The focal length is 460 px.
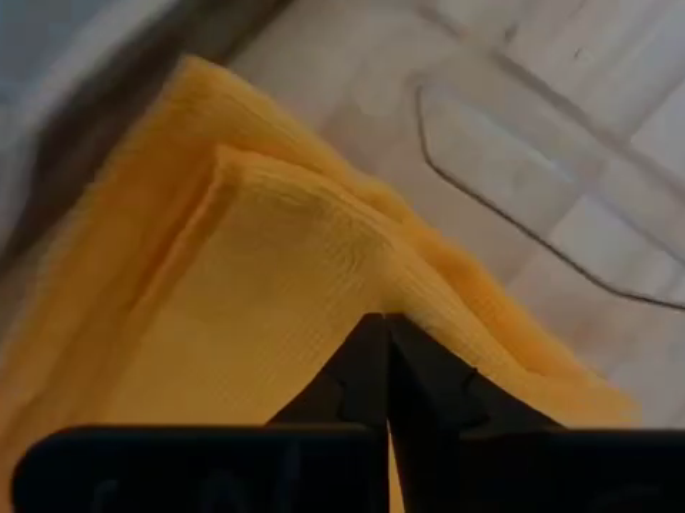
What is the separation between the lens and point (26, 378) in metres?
0.152

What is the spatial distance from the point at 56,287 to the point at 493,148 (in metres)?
0.157

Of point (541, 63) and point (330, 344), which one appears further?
point (541, 63)

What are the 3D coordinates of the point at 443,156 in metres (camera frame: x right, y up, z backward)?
(0.036, 0.036, -0.163)

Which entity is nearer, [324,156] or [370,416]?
[370,416]

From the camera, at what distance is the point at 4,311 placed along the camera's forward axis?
156mm

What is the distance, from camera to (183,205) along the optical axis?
0.140m

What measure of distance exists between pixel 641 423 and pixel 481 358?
9.2cm

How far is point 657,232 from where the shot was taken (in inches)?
6.87

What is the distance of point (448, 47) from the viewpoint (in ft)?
0.544

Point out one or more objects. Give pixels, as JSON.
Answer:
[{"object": "clear plastic tray", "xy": [572, 214]}]

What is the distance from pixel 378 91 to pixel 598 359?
0.127 m

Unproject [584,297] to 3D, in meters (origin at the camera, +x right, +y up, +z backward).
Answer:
(0.090, -0.015, -0.169)

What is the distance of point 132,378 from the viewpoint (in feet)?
0.477

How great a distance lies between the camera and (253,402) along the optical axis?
14.3 cm

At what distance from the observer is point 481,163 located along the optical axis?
165 millimetres

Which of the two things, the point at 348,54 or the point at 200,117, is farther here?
the point at 348,54

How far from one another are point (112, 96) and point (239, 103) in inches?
2.06
